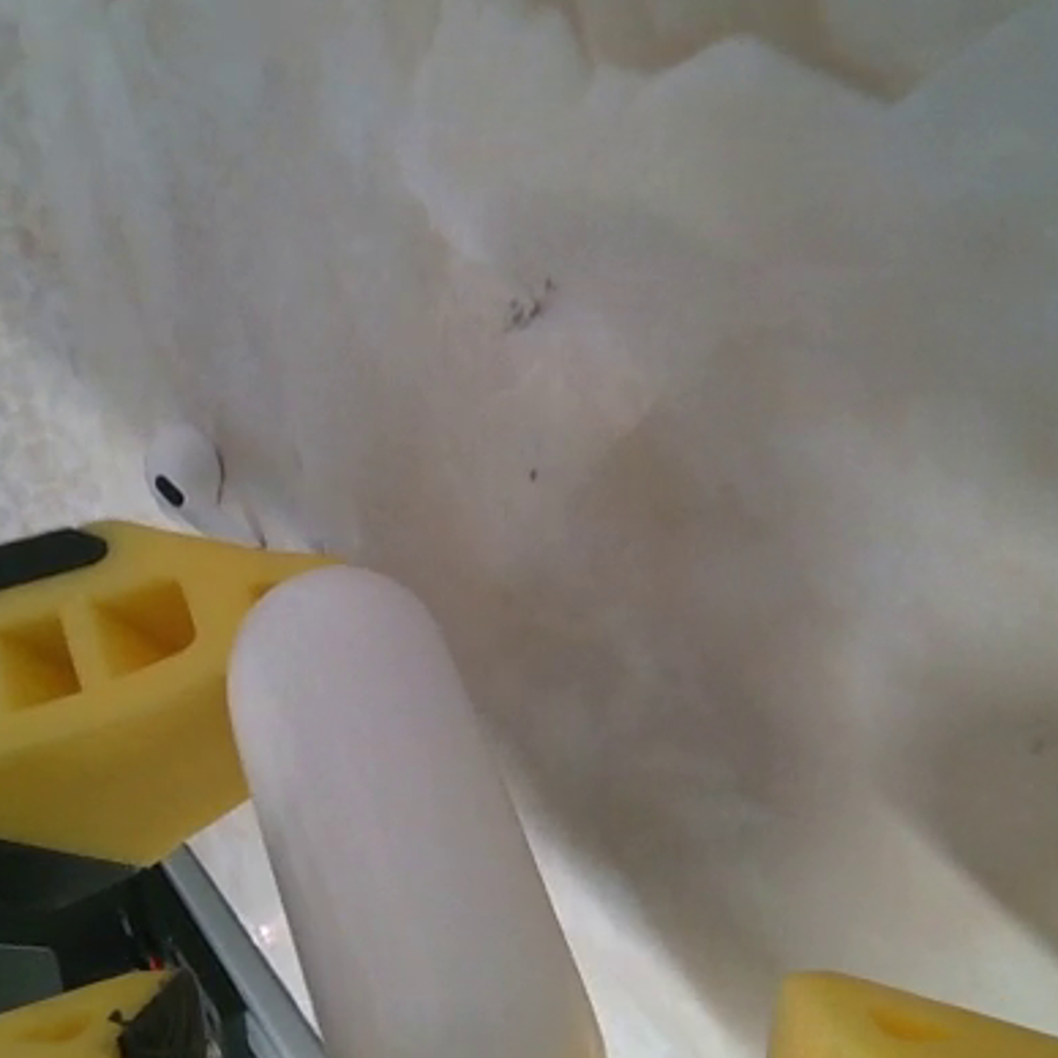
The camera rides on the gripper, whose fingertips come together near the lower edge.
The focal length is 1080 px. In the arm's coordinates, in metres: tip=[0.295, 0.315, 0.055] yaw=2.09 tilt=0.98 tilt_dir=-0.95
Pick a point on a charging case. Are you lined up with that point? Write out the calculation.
Charging case: at (413, 882)
Going straight down, the gripper lands at: (485, 1024)
Error right in the picture ≈ -0.005 m
Error up in the picture ≈ 0.016 m
Picture right, in the arm's axes = (cos(yaw), sin(yaw)) = (cos(2.09), sin(2.09)) = (-0.496, 0.868)
Picture up, in the arm's axes = (-sin(yaw), cos(yaw)) = (-0.868, -0.496)
Move = error right × picture right + error up × picture up = -0.005 × (-0.496, 0.868) + 0.016 × (-0.868, -0.496) = (-0.011, -0.012) m
New position = tip + move = (0.295, 0.315) + (-0.011, -0.012) = (0.284, 0.303) m
Length of the move = √((-0.011)² + (-0.012)²) = 0.016 m
Lined up (within 0.02 m)? 0.016 < 0.02, so yes
